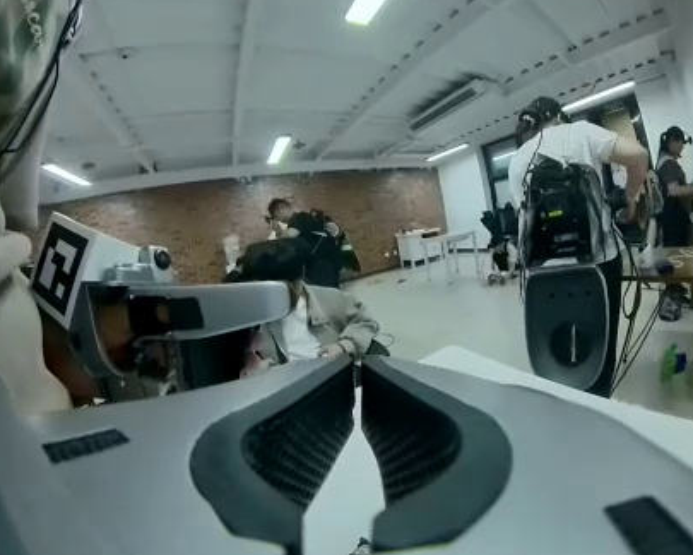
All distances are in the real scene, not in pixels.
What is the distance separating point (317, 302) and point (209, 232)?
3.922 m

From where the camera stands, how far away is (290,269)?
1.055 meters

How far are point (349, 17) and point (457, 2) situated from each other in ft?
3.725

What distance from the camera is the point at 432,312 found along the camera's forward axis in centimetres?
309.2

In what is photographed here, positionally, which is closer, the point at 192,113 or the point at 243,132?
the point at 192,113

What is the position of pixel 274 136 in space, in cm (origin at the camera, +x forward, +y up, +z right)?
(365.9, 221.5, -117.5)

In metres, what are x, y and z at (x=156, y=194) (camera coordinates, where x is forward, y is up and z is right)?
(3.812, 1.335, -3.350)

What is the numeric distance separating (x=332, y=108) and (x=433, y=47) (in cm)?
166.6

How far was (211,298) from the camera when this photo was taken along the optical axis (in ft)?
0.496

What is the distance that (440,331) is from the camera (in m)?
2.595

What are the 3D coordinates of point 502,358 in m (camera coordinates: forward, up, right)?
(1.869, -0.681, 1.221)

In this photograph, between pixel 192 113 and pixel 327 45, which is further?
pixel 192 113

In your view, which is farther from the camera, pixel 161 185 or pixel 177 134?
pixel 161 185

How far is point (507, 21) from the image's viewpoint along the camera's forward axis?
1.478m

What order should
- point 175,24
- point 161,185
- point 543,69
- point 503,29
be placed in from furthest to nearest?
point 161,185, point 543,69, point 503,29, point 175,24

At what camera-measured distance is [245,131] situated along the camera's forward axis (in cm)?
327.2

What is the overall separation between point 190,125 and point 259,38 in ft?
5.940

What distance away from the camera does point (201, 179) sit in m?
4.017

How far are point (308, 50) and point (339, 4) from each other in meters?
0.608

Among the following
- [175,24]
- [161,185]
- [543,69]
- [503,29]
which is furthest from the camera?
[161,185]

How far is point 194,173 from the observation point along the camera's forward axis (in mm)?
3968

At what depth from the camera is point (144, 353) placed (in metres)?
0.146

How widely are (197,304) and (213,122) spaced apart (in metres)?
3.805
